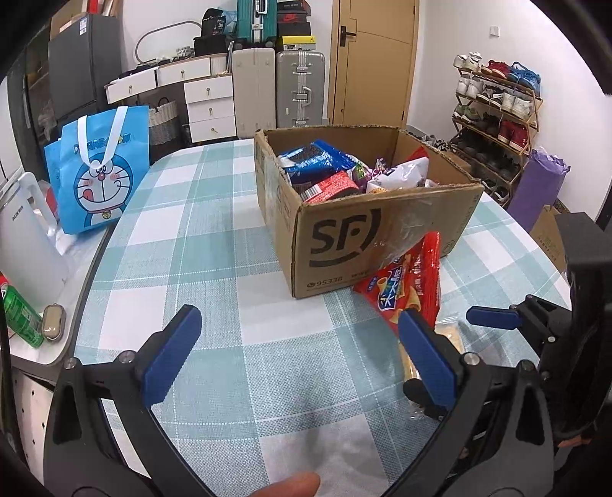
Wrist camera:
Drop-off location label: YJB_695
Give me the difference in range between the surface at 219,135 and the surface at 369,369, the first being farther. Use m. Approximately 1.819 meters.
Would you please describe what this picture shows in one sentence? A robot gripper with blue pads reaches over a checked tablecloth toward an open cardboard box of packaged snacks, with a red snack packet beside it and suitcases and a shoe rack in the background.
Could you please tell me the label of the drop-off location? YJB_695
Distance between the red chip bag at 409,283 and the open SF cardboard box at 336,244 please
Use m. That's roughly 0.082 meters.
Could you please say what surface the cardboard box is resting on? A table with a checked tablecloth
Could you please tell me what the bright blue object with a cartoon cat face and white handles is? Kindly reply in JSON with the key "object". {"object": "tote bag"}
